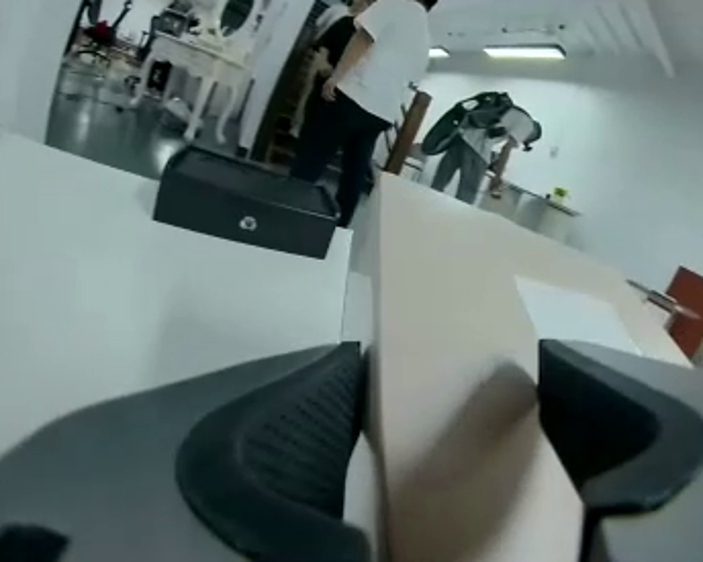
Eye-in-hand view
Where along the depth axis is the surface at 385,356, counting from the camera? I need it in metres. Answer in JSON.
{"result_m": 0.10}
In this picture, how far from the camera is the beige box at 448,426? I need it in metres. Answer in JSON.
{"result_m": 0.09}
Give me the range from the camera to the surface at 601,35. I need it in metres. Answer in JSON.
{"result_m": 1.72}
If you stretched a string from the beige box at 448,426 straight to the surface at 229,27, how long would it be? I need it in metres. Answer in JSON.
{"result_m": 3.75}
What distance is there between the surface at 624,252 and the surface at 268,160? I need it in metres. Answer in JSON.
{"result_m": 3.42}
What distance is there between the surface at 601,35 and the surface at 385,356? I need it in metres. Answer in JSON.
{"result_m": 3.75}
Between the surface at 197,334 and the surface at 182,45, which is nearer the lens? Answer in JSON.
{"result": "surface at 197,334"}
